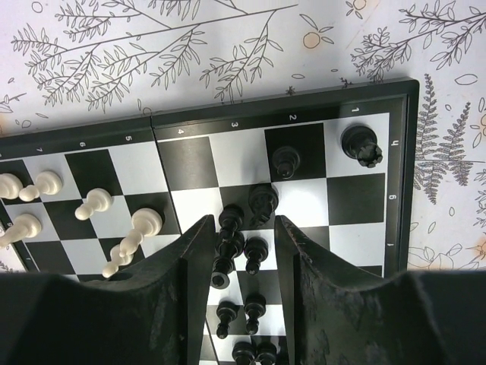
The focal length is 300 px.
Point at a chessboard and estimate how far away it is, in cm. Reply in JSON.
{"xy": [184, 165], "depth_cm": 17.7}
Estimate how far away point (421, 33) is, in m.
0.147
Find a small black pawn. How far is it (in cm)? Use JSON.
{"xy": [255, 302], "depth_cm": 20.8}
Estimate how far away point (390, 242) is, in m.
0.179
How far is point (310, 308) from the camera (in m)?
0.069
